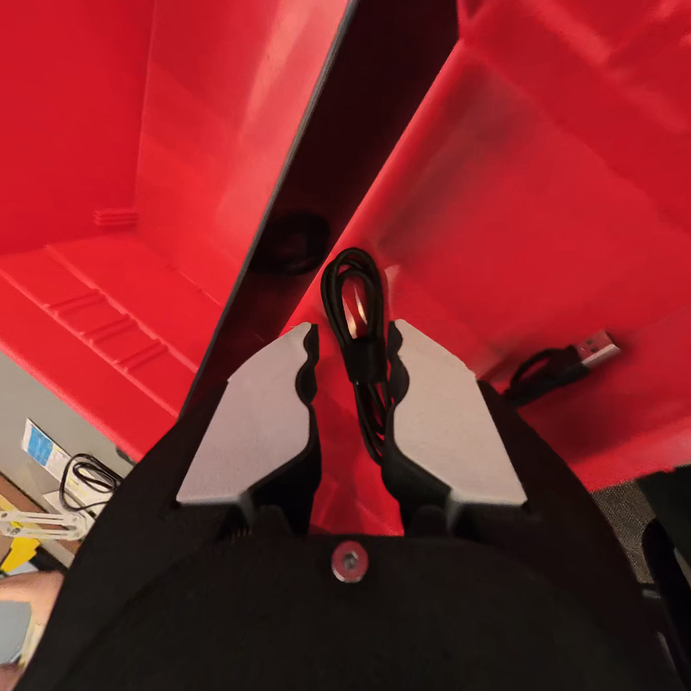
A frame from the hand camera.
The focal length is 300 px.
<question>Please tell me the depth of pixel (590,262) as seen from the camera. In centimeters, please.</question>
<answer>12.2</answer>
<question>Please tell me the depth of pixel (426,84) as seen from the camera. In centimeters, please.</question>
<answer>10.8</answer>
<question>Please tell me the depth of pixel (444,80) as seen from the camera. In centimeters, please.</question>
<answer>11.5</answer>
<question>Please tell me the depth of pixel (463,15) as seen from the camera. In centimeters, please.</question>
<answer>9.2</answer>
